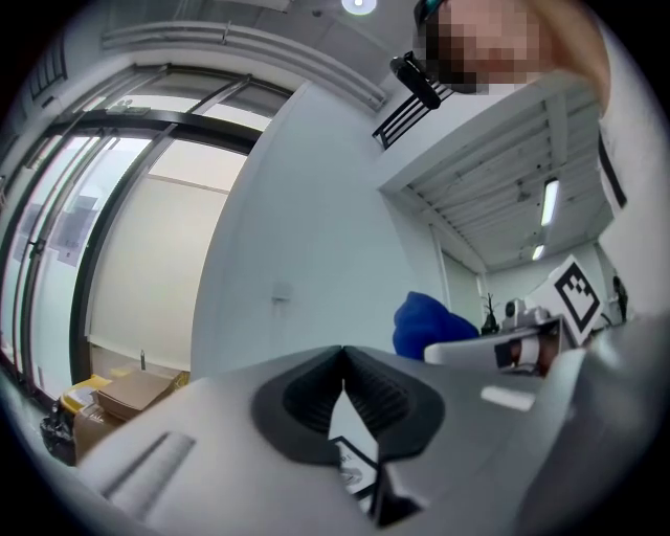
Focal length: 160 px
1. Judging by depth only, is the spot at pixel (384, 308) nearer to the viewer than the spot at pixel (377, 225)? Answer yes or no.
Yes.
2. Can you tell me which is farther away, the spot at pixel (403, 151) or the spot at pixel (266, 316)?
The spot at pixel (403, 151).
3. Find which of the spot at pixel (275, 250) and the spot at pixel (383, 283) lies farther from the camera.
The spot at pixel (383, 283).
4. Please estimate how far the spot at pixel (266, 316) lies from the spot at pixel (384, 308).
About 31.7 inches.
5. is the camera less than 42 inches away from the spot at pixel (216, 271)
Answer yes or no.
Yes.
